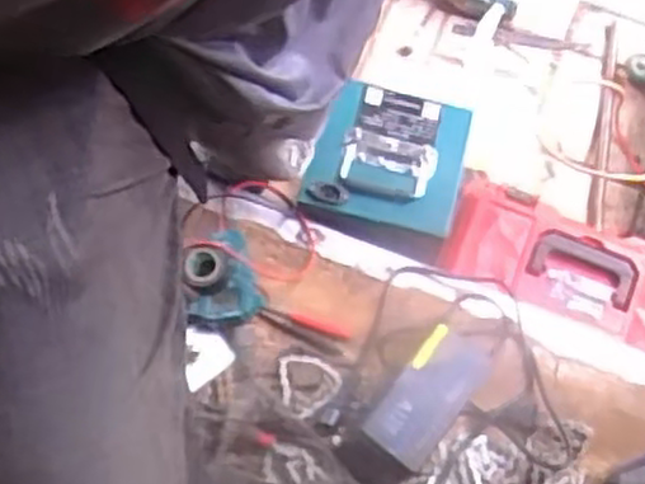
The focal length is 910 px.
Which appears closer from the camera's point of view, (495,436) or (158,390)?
(158,390)

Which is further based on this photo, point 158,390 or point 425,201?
point 425,201

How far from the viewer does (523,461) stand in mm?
968

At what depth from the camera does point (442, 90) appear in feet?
4.847

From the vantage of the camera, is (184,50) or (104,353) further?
(184,50)

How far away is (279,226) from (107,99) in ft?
1.851

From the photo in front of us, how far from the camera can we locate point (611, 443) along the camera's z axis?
0.967 m

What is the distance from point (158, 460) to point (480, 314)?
2.025 feet

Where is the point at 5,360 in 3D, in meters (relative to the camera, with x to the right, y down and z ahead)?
(-0.149, 0.056, 0.437)

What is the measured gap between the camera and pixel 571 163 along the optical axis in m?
1.387

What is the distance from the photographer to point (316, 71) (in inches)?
23.61

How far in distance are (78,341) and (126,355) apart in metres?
0.025

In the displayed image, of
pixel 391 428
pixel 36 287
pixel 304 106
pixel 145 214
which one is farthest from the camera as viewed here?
pixel 391 428

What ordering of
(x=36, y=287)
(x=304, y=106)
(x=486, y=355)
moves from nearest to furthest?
1. (x=36, y=287)
2. (x=304, y=106)
3. (x=486, y=355)

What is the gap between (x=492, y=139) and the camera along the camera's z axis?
1442 millimetres

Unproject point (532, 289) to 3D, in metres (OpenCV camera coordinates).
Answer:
(0.272, 0.061, 1.166)

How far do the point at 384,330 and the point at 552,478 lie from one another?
23.8 centimetres

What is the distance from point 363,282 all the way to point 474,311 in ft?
0.420

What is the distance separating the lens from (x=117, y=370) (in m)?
0.456

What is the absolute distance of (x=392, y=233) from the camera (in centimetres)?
102.2

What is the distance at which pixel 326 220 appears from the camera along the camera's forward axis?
1039mm

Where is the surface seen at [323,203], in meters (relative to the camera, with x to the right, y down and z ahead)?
(0.002, -0.043, 1.032)

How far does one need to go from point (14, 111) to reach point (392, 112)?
2.165 feet
